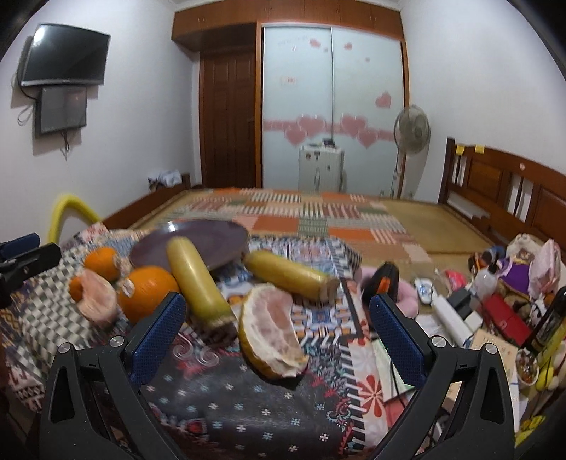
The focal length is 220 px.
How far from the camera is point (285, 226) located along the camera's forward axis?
89.1cm

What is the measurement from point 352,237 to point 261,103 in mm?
1740

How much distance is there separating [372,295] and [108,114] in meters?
1.919

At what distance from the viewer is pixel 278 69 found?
1.716 m

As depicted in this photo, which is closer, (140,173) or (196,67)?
(140,173)

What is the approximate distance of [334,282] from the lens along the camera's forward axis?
226 mm

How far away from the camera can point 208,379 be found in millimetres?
143

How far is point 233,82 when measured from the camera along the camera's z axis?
2.262 m

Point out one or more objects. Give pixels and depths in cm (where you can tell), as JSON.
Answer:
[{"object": "wooden headboard", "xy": [513, 191]}, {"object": "patchwork bed cover", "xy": [301, 216], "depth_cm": 99.4}, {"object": "pomelo wedge", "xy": [272, 333], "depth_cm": 17.1}]

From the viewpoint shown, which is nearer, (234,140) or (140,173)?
(140,173)

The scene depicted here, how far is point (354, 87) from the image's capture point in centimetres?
169.4

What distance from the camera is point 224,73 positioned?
2.213 meters

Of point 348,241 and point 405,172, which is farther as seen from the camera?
point 405,172

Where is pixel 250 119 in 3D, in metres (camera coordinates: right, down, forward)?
(-0.322, -1.435, 2.456)

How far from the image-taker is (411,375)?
0.198 feet

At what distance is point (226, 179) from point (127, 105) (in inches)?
66.53

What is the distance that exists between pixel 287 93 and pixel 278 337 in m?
2.212

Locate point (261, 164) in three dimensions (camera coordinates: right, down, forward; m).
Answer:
(-0.154, -0.710, 2.141)
